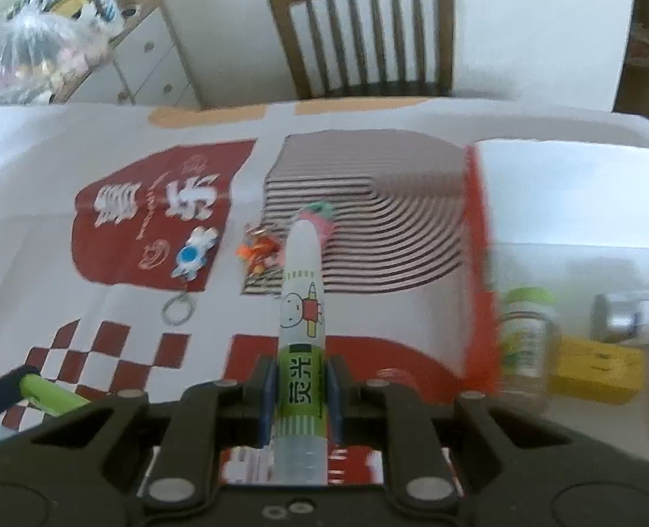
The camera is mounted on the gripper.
1. Of the glue stick at column 303, row 331 and the surface at column 434, row 121, which sits deeper in the scene?
The surface at column 434, row 121.
2. Which is nearer to us in this shot, the surface at column 478, row 86 or the surface at column 508, row 334?
The surface at column 508, row 334.
3. Please compute the straight-line distance between the surface at column 527, row 15 and the glue stick at column 303, row 331. Measure in centimeters. Roughly is fine.
115 centimeters.
4. Quick one: how much further out is the surface at column 188, row 156 than the surface at column 284, row 227, in centimeters? Roughly is fine.
9 centimeters.
